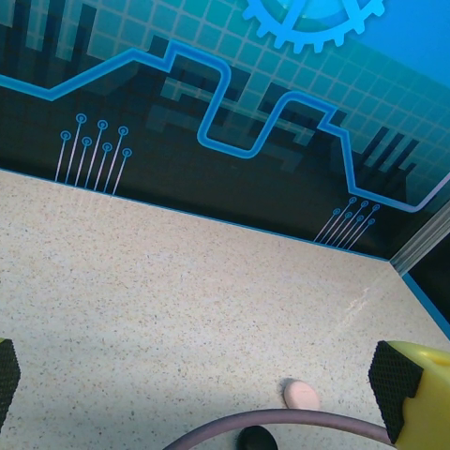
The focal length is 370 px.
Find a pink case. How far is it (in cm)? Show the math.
Pixel: (300, 394)
Endpoints: (283, 392), (317, 396)
Size in the image = √((317 - 283)² + (396 - 392)²) = 34 px
True size ≈ 4.8 cm
Distance = focal length × true size / size in the image = 370 × 4.8 / 34 = 52.2 cm
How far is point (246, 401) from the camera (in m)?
0.473
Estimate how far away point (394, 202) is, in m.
0.859
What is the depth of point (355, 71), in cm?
64.2
